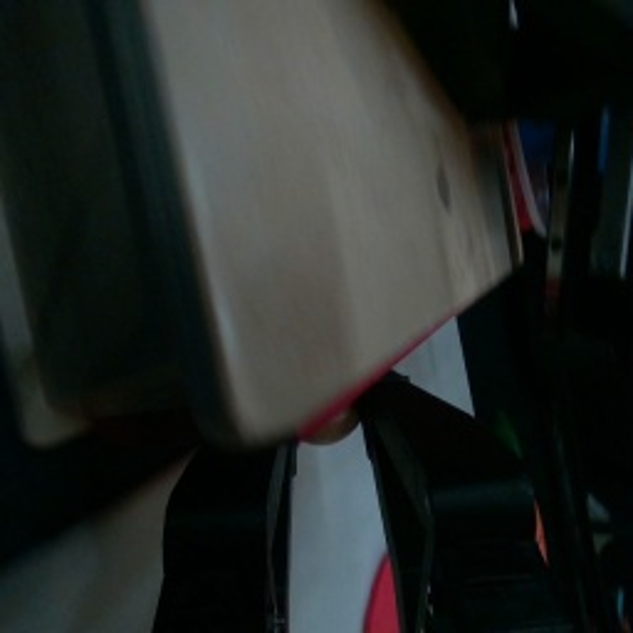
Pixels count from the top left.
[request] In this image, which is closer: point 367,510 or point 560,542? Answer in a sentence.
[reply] Between point 367,510 and point 560,542, the one more in the foreground is point 367,510.
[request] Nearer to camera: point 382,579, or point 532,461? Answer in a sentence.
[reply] For point 382,579 versus point 532,461, closer to the camera is point 382,579.
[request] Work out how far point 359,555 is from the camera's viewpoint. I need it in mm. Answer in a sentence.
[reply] The camera is separated from point 359,555 by 191 mm.
